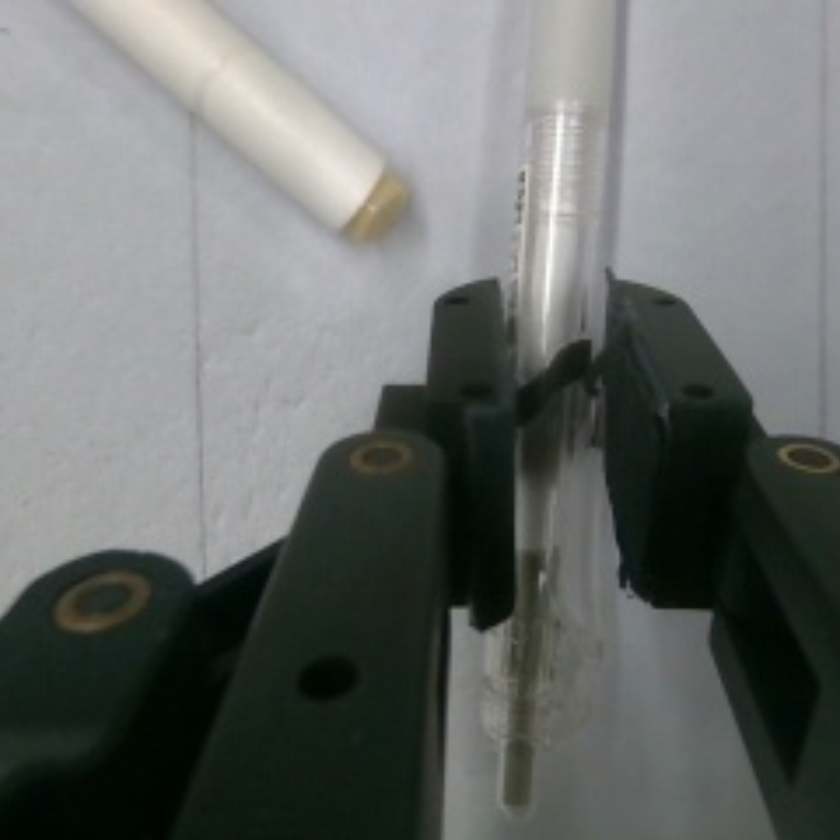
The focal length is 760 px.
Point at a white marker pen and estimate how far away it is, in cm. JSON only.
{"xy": [183, 43], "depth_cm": 10.8}
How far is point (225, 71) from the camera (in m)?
0.106
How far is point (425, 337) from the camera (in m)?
0.115
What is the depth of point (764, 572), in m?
0.075
